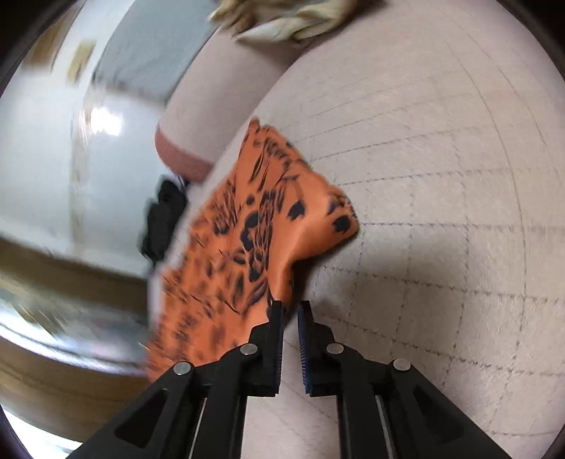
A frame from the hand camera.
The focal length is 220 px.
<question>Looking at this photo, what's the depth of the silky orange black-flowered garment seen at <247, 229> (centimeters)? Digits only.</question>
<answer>20.8</answer>
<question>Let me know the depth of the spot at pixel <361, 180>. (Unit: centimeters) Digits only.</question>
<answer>15.2</answer>
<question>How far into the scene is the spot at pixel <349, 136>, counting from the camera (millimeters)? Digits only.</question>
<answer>172</answer>
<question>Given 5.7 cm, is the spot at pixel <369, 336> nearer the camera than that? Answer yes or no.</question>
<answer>no</answer>
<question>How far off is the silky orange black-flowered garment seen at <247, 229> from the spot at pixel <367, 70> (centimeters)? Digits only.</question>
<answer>22.6</answer>
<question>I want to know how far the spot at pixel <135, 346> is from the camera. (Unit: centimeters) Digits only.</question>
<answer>85.1</answer>
